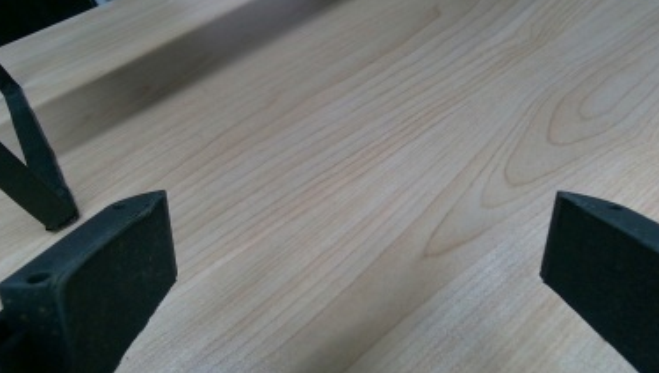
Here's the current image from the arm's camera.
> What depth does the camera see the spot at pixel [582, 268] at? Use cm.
Somewhere near 7.9 centimeters.
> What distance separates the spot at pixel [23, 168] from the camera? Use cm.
Approximately 16.6 centimeters.
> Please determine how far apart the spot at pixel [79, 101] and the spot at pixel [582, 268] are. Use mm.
I get 328 millimeters.
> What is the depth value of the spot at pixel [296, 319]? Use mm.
Roughly 144 millimeters from the viewpoint.
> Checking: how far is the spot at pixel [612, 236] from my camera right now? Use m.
It's about 0.071 meters away.
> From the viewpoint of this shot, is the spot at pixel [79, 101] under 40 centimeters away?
Yes.
